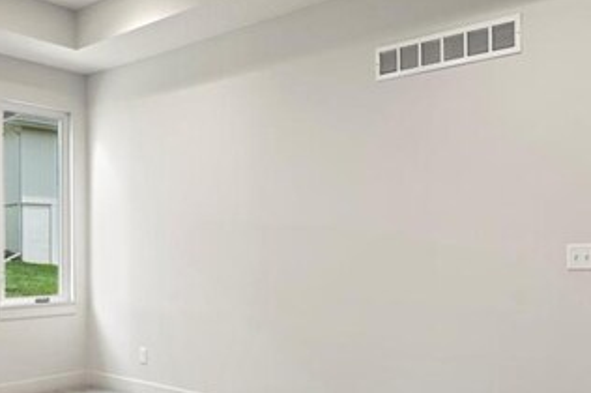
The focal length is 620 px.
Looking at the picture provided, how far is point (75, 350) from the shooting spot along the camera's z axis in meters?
5.16

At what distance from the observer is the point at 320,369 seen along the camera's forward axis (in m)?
3.92

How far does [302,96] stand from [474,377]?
2.03 meters

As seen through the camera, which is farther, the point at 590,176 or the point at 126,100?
the point at 126,100

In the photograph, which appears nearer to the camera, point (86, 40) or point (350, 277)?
point (350, 277)

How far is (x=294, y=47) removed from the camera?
4.23 meters

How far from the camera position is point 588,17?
327cm

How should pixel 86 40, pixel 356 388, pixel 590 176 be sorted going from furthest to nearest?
pixel 86 40
pixel 356 388
pixel 590 176

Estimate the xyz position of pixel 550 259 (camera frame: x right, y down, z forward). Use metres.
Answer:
(1.26, 0.33, 3.26)

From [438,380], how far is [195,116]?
2.56 metres

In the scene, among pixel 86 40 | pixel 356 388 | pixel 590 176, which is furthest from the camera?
pixel 86 40

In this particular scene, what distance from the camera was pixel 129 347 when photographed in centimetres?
496

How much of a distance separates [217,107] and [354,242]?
1500 millimetres

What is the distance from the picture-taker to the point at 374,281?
12.4 ft

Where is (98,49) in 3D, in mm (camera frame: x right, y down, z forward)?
(-1550, -1140, 4774)

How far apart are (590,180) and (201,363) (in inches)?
111

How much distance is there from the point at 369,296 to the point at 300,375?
0.73 metres

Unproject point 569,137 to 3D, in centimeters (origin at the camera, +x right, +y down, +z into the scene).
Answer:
(132, -27, 326)

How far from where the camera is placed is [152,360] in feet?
15.7

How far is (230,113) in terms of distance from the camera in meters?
4.51

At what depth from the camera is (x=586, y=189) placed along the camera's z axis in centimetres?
319

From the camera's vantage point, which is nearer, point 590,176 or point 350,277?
point 590,176

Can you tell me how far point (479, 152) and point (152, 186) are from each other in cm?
258
